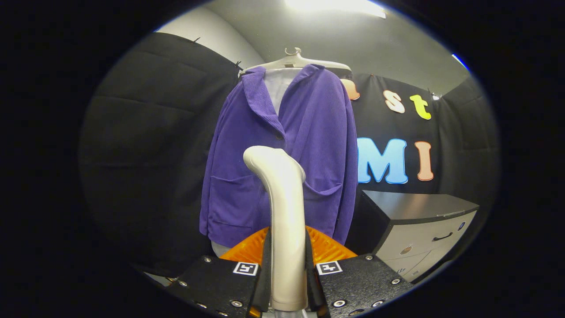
From the lens, the purple jacket located at x=306, y=130 is about 291 mm away.
As the crow flies, the spot at x=393, y=206 to the spot at x=358, y=83 is 1024 mm.
The camera's distance to the spot at x=393, y=206 comes out to 301 mm.
Comparing the spot at x=241, y=86 and the spot at x=358, y=83, the smaller distance from the camera belongs to the spot at x=241, y=86.
Seen from the camera, the spot at x=351, y=102 lies at a depth of 835 mm.
Going straight from the spot at x=306, y=160 to the purple jacket located at x=306, y=130 covers 72 mm.
